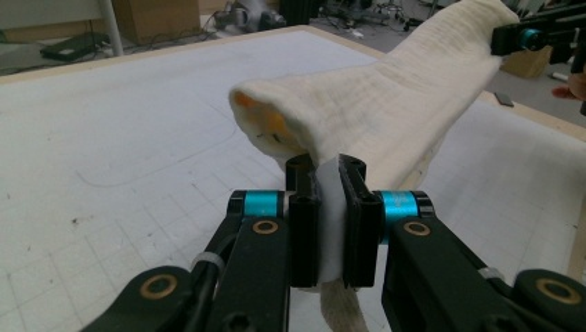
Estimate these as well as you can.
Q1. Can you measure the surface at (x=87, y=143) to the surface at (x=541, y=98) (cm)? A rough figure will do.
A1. 282 cm

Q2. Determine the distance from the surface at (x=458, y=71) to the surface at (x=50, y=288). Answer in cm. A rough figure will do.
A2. 30 cm

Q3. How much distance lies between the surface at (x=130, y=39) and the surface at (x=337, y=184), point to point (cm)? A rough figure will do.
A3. 258 cm

